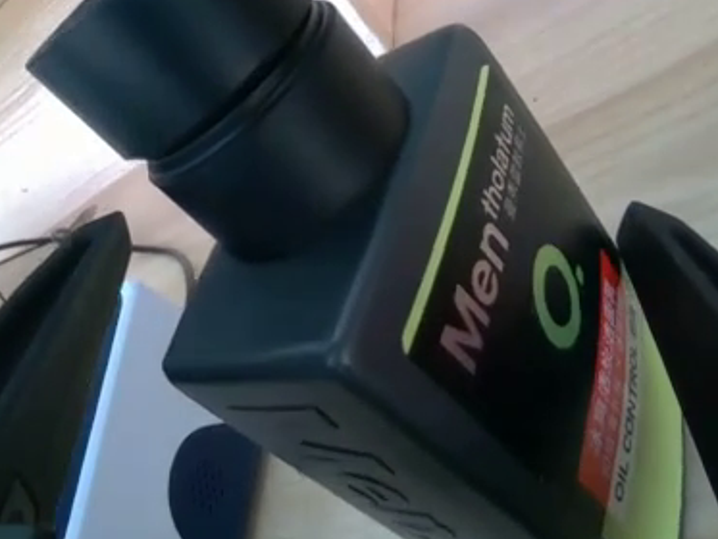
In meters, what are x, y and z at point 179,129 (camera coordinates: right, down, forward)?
(-0.021, -0.016, 0.073)

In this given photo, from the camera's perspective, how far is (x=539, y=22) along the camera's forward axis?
0.886ft

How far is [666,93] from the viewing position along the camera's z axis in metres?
0.203

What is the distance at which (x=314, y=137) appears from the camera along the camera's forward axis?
0.075 meters

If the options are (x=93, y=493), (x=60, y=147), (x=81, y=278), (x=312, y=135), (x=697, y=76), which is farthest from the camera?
(x=60, y=147)

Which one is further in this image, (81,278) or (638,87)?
(638,87)

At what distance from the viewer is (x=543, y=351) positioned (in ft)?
0.310

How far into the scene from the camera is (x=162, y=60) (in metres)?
0.067

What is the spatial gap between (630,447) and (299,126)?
0.080 metres

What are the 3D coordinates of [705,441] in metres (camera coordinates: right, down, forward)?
(0.051, 0.026, 0.096)

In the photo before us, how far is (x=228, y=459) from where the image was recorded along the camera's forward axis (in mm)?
197

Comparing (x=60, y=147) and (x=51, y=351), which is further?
(x=60, y=147)

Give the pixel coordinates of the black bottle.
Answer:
[449,353]

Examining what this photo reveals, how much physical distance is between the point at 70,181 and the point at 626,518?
1.793 ft

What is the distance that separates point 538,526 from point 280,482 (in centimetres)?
12.9

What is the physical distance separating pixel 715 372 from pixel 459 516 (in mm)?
42

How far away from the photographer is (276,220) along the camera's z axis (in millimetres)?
79

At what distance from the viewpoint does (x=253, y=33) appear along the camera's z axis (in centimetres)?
6.9
